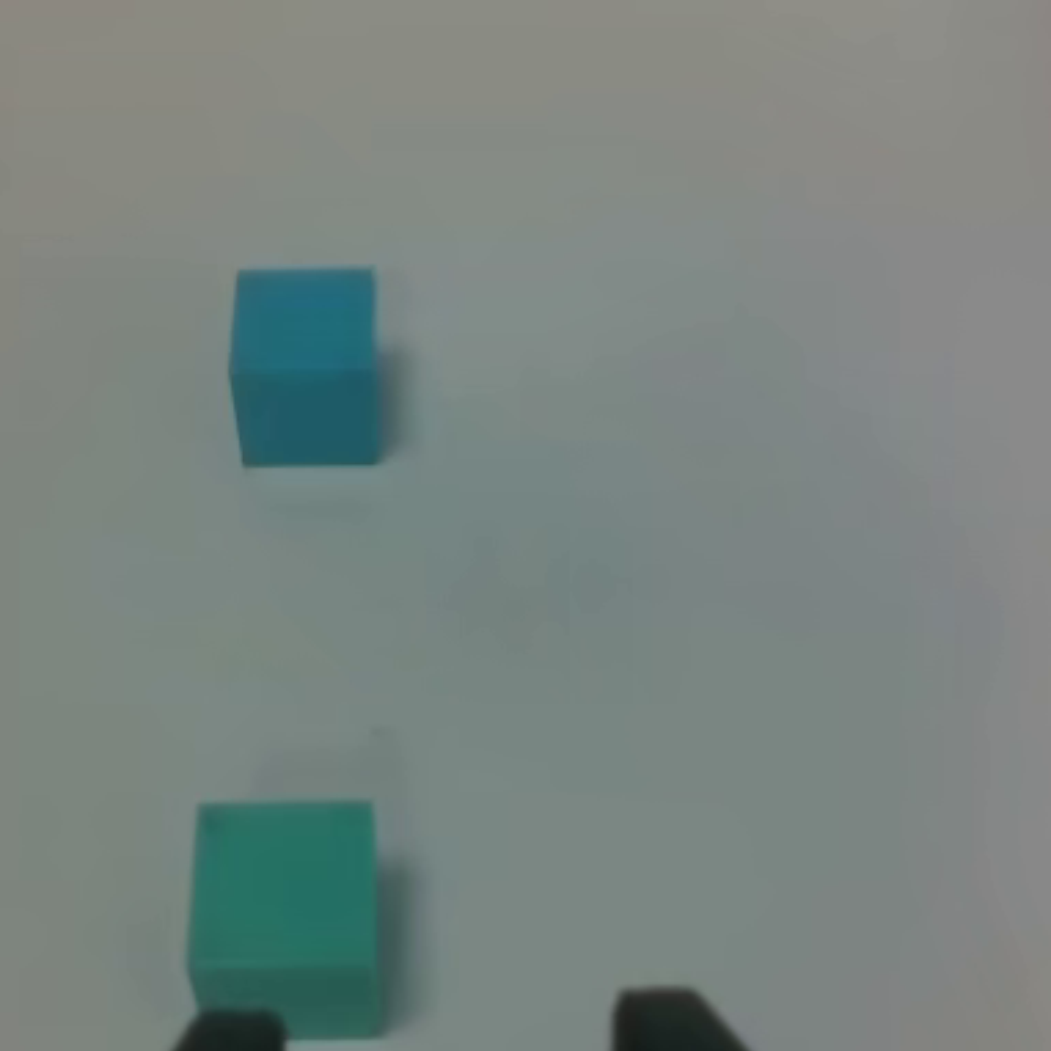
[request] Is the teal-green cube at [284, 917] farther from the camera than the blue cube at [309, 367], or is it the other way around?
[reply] I think the blue cube.
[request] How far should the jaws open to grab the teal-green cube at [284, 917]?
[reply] 0.041 m, roughly.
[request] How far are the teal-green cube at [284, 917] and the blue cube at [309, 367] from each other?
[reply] I get 0.168 m.
